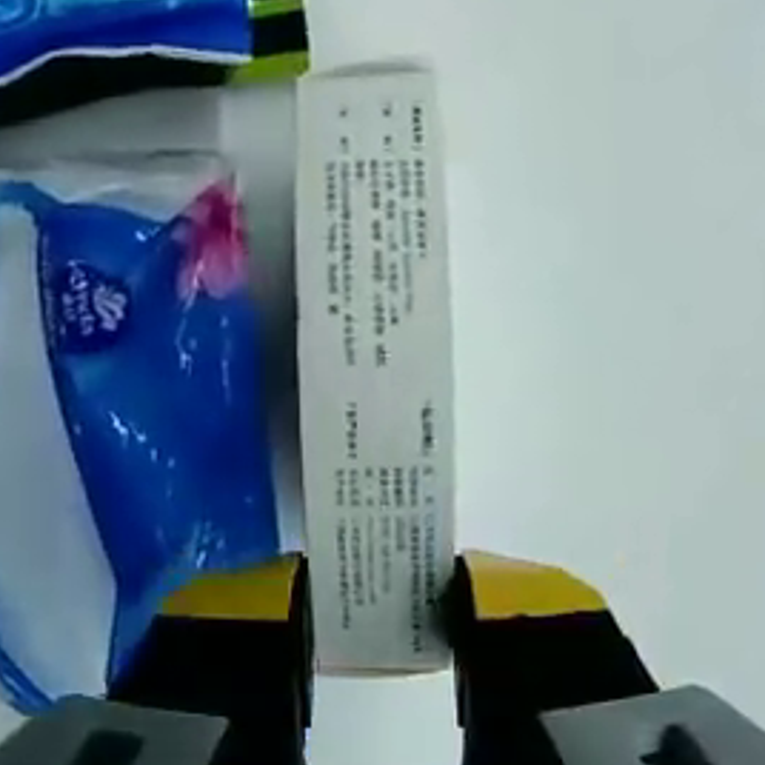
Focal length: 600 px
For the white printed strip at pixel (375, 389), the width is 0.026 metres.
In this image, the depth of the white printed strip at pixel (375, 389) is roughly 0.106 metres.
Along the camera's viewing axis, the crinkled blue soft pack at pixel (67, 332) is 0.104 metres out.
